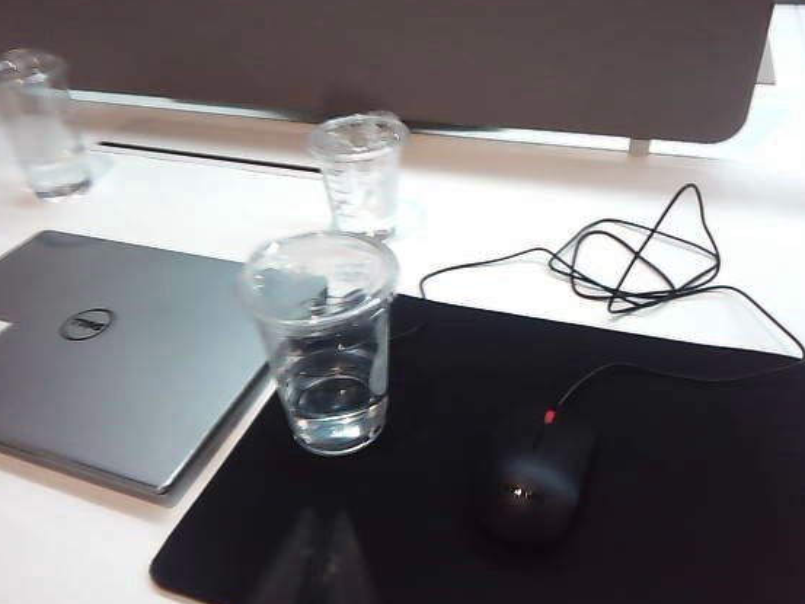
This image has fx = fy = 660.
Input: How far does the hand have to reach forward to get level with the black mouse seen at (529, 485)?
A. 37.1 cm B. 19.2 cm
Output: B
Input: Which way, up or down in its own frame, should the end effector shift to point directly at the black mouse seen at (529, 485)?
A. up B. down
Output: B
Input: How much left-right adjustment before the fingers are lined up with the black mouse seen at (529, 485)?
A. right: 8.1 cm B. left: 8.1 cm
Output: A
